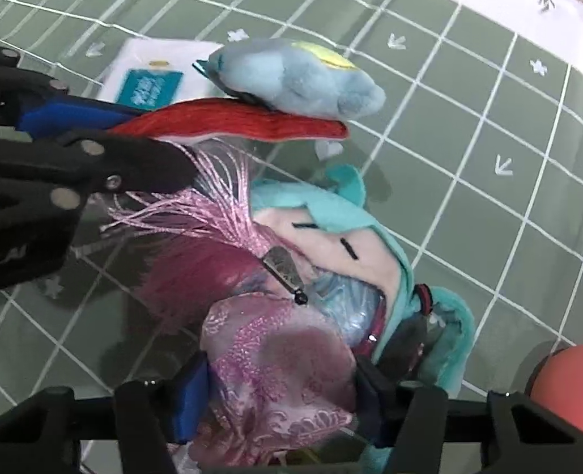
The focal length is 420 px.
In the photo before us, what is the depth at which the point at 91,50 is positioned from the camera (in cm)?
26.3

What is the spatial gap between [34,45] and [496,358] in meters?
0.388

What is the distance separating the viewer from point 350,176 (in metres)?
0.188

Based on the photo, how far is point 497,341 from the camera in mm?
194

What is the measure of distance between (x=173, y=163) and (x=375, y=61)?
0.564 feet

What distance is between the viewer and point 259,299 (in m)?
0.141

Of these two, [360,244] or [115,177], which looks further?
[360,244]

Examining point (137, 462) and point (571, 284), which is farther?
point (571, 284)

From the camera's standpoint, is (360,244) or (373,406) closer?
(373,406)

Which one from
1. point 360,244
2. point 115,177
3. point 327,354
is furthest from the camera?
point 360,244

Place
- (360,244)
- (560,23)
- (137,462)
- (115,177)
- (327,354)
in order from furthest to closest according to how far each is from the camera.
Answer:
(560,23) → (360,244) → (327,354) → (115,177) → (137,462)

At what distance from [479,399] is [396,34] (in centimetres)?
22.7

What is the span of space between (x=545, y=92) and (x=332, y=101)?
196mm

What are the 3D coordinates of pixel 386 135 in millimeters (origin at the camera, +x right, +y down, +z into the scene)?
(53, -57, 230)

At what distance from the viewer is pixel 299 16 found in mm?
261

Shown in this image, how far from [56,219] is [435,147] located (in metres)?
0.203

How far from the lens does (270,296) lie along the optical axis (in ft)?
0.463

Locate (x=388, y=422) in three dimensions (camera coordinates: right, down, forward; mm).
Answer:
(24, 46, 97)

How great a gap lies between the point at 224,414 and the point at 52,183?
0.090 meters

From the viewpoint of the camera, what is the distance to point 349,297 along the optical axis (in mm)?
183

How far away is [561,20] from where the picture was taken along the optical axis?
10.30 inches

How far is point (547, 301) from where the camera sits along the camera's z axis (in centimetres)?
19.8

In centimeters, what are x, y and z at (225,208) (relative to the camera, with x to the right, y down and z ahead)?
(-2.3, -1.0, 14.9)
